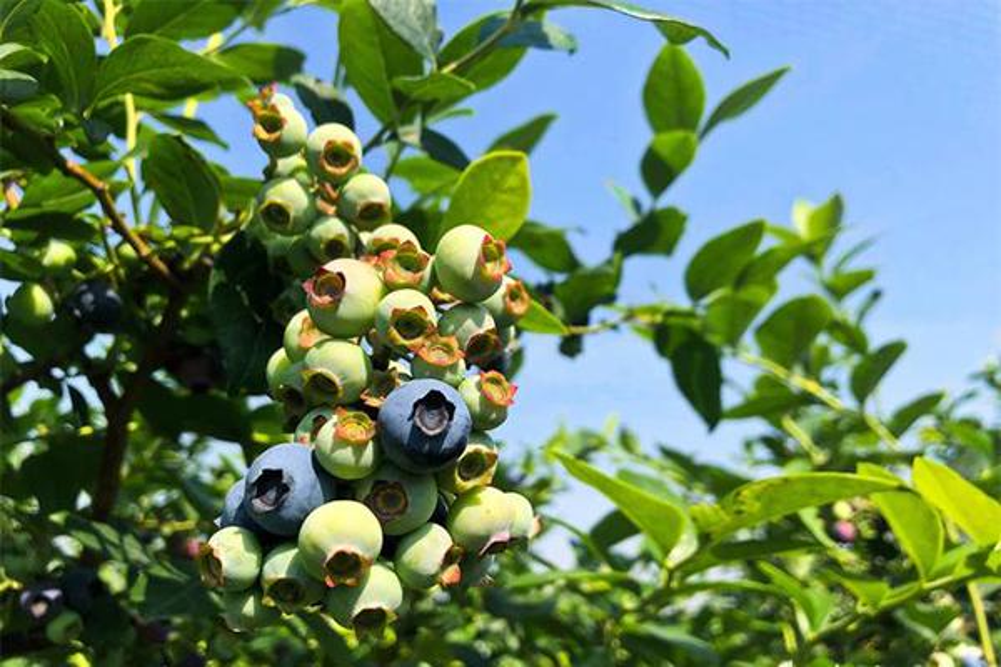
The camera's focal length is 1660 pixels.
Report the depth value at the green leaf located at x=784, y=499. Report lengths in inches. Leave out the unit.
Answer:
13.3
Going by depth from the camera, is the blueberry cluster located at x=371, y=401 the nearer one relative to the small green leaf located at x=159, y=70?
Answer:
Yes.
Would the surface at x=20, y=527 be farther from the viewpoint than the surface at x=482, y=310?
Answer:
Yes.
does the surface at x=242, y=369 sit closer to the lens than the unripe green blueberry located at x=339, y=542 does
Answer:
No.
